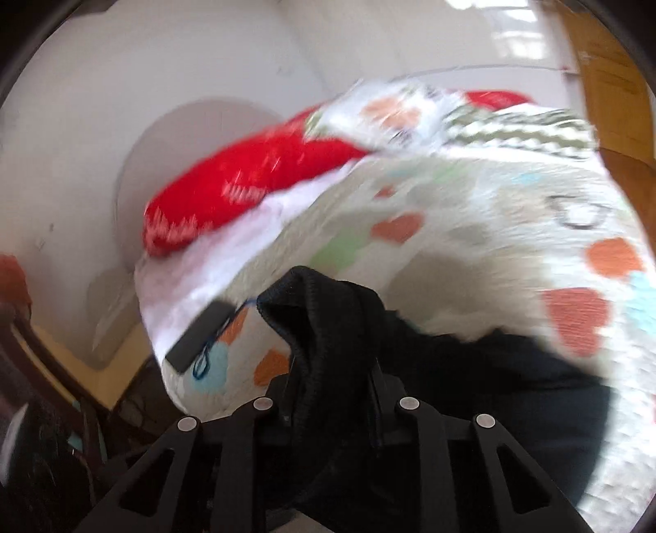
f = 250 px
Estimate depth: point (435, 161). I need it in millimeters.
511
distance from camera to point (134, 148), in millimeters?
981
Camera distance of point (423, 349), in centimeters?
20.1
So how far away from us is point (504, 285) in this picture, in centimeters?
23.3
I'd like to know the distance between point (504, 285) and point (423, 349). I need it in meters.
0.131
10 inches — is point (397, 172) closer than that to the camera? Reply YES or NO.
NO
